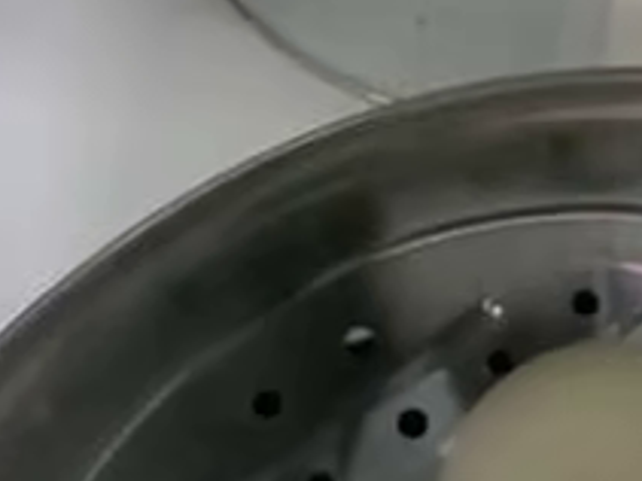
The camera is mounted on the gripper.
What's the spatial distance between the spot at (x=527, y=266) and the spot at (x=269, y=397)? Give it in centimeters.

roughly 7.2 cm

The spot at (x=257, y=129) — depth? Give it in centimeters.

The camera is 41.0 cm from the spot at (x=257, y=129).

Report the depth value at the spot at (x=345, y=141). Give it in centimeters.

The depth is 24.4 cm.

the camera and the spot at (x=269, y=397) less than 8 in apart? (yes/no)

no

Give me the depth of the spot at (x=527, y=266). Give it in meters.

Somewhere near 0.249 m.

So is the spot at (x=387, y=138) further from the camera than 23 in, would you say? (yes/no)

no

